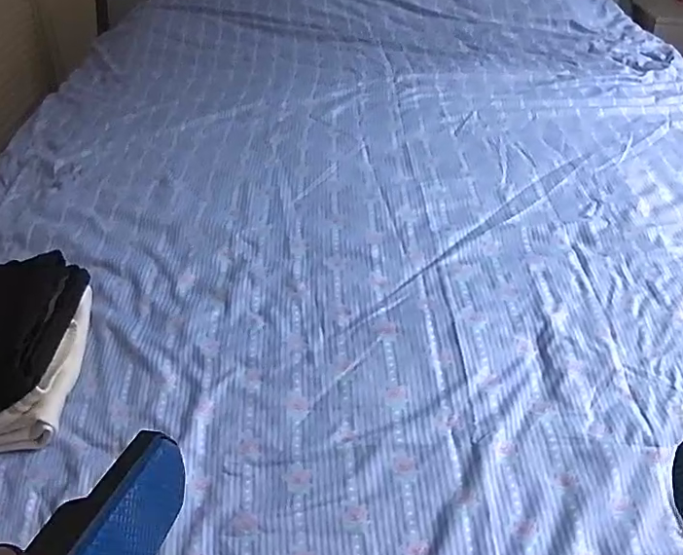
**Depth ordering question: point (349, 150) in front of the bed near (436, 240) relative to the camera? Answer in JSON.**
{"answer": false}

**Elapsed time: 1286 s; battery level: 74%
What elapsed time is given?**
The elapsed time is 1286 s.

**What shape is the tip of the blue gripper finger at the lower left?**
The tip of the blue finger is rounded.

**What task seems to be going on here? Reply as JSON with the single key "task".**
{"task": "folding and stacking laundry"}

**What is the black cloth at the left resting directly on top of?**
A cream-coloured cloth

